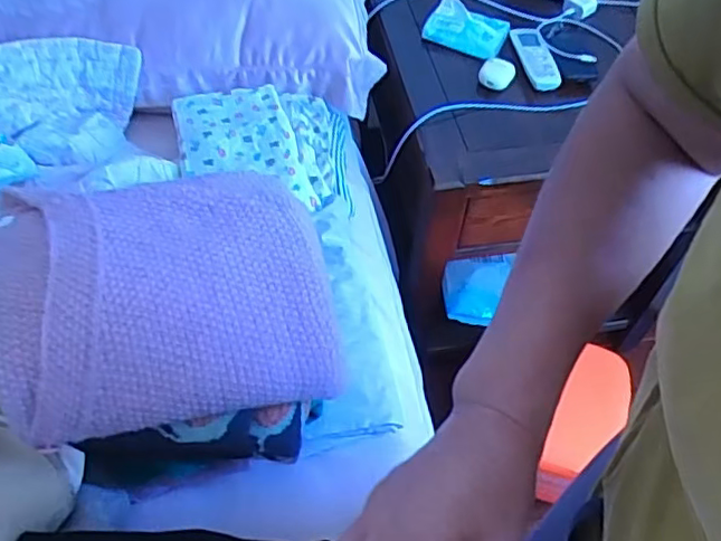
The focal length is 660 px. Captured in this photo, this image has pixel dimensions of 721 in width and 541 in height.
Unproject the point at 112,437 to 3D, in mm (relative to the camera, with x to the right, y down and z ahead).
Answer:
(-208, 141, 567)

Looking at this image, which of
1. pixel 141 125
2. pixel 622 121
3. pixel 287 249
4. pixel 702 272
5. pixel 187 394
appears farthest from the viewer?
pixel 141 125

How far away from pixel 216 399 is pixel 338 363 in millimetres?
113

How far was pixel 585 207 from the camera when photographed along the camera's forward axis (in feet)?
1.18

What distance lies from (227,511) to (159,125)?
59.1 centimetres

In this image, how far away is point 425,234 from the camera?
1.17m

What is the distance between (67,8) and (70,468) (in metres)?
0.69

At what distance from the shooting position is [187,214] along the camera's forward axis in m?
0.61

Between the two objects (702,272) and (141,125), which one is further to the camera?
(141,125)

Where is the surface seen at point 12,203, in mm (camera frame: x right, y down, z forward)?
(-317, -61, 619)

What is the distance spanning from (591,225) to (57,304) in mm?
402

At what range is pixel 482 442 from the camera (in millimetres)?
335

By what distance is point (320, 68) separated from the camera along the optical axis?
0.96 meters

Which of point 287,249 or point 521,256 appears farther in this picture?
point 287,249

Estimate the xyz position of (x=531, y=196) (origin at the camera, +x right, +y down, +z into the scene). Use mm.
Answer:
(252, -110, 969)

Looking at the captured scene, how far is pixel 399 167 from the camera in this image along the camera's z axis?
1.04 meters

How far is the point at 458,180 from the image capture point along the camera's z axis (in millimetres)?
928

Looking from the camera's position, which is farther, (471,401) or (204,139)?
(204,139)

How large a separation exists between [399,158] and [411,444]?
0.46 metres

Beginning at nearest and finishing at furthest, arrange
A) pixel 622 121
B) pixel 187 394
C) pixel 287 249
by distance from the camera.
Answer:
pixel 622 121 → pixel 187 394 → pixel 287 249

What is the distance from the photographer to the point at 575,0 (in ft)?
3.80

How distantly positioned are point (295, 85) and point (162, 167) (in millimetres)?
234

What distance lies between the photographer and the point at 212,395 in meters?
0.56
